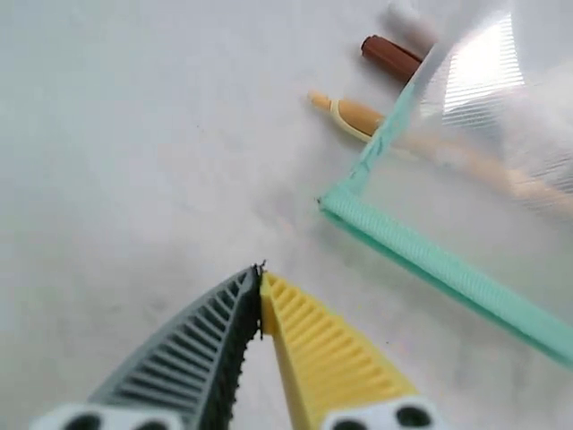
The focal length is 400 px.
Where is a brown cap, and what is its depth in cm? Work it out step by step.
Location: (392, 56)
Opposite edges: (364, 39), (414, 73)
Size in the image = √((414 - 364)² + (73 - 39)²) = 60 px
Physical size ≈ 2.9 cm
Distance from the camera = focal length × physical size / size in the image = 400 × 2.9 / 60 = 19.3 cm
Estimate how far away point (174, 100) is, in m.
0.207
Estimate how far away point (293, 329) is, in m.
0.105
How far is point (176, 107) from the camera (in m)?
0.206
